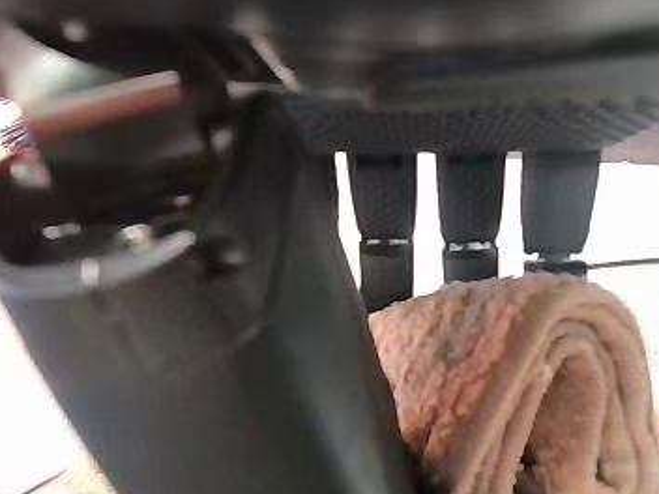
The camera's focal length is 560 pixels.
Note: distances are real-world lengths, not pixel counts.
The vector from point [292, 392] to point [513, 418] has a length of 29 millimetres.
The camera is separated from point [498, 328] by 71 millimetres.
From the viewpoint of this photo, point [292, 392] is 60 millimetres away.
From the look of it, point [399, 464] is 70 millimetres from the camera.
